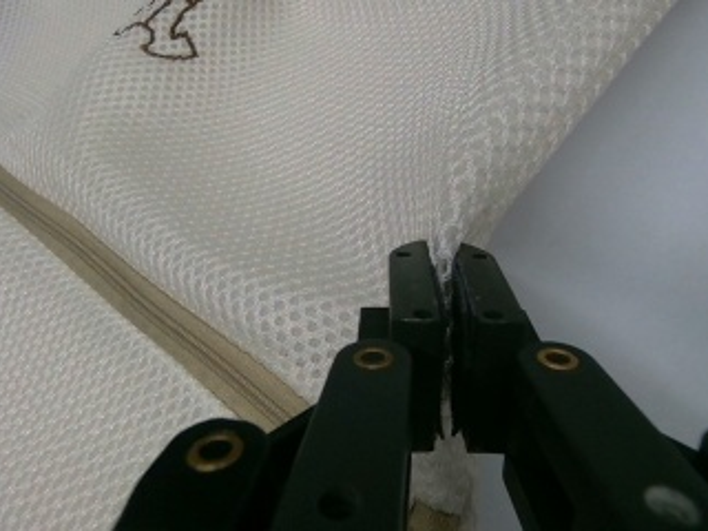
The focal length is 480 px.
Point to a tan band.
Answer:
[127, 304]

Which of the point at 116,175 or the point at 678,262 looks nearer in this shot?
the point at 678,262

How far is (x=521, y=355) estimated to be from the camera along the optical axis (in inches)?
2.72

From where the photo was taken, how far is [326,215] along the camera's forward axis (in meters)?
0.161

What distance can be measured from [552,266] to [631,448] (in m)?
0.092

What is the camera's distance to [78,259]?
18.5 cm

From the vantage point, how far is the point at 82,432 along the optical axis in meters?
0.143

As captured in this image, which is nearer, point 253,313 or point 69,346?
point 253,313

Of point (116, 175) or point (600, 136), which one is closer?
point (600, 136)

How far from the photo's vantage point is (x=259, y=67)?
7.72 inches

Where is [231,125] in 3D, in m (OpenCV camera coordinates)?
(-0.047, -0.054, 0.189)

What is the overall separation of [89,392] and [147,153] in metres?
0.089

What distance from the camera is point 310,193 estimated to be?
0.549ft

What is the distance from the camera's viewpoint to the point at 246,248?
0.503 feet

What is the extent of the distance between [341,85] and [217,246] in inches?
3.04

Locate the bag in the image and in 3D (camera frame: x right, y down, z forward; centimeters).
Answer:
(293,167), at (-2.1, -3.5, 17.4)

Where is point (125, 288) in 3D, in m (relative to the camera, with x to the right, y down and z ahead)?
(-0.078, 0.008, 0.171)

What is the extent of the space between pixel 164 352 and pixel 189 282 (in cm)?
2.3

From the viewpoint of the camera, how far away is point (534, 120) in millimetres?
105
